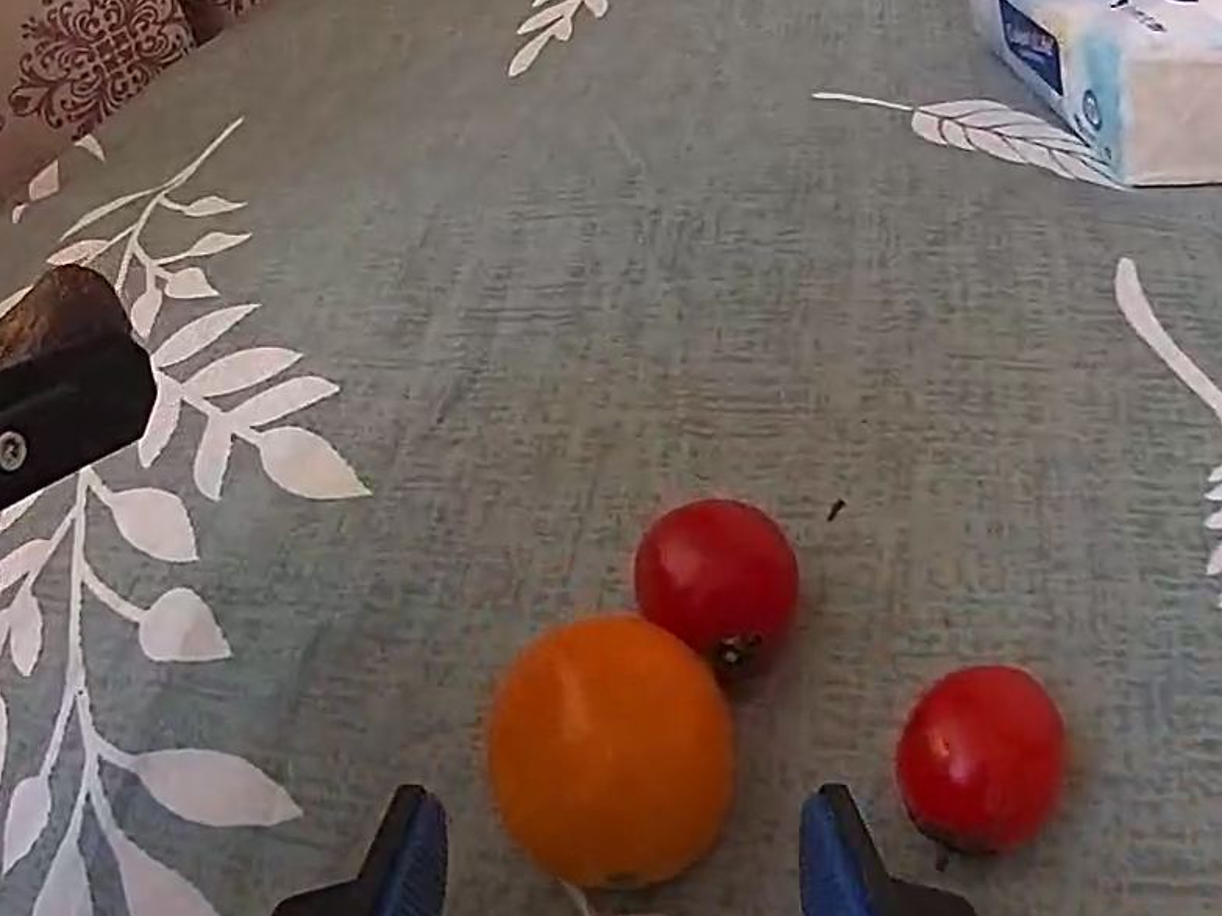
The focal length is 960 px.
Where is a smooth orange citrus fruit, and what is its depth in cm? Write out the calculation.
Pixel: (611, 749)
Endpoints: (609, 615), (609, 887)
Size in pixels = 887 - 615 = 272 px
Physical size ≈ 3.9 cm
Depth = focal length × physical size / size in pixels = 960 × 3.9 / 272 = 13.8 cm
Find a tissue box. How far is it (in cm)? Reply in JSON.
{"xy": [1157, 88], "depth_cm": 20.5}
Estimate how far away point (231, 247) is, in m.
0.296
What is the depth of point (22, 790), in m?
0.176
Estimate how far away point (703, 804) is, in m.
0.132
